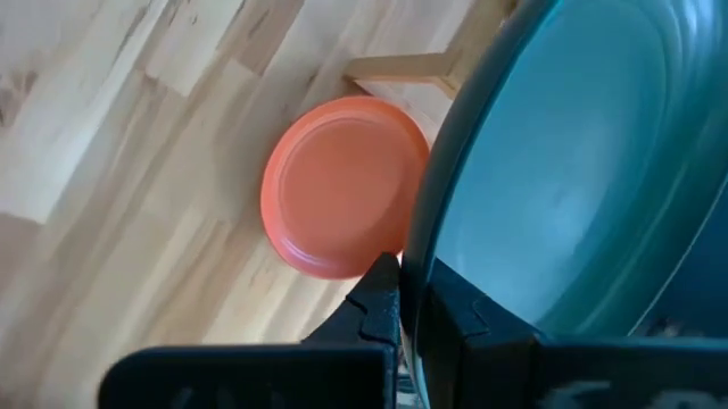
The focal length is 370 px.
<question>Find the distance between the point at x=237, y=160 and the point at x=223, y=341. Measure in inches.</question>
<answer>About 7.8 inches apart.</answer>
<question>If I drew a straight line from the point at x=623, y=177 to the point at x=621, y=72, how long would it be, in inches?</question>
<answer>My estimate is 2.3 inches.</answer>
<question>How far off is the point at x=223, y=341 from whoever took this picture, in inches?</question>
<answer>I'd estimate 15.6 inches.</answer>
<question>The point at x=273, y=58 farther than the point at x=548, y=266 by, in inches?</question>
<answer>Around 6.9 inches, I think.</answer>
